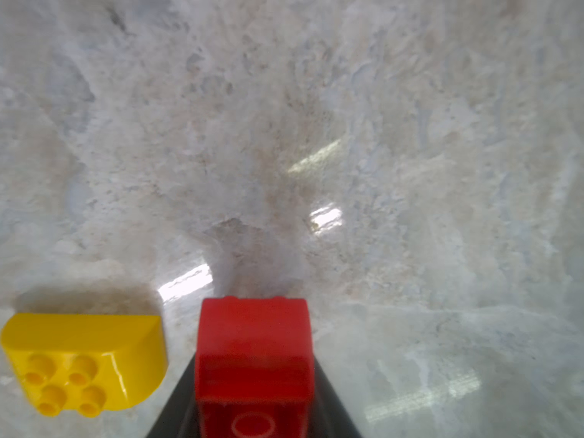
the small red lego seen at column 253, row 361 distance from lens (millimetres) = 70
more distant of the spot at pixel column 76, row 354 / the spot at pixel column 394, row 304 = spot at pixel column 394, row 304
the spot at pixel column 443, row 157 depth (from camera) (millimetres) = 96
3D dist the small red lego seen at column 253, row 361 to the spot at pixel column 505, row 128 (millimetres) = 105
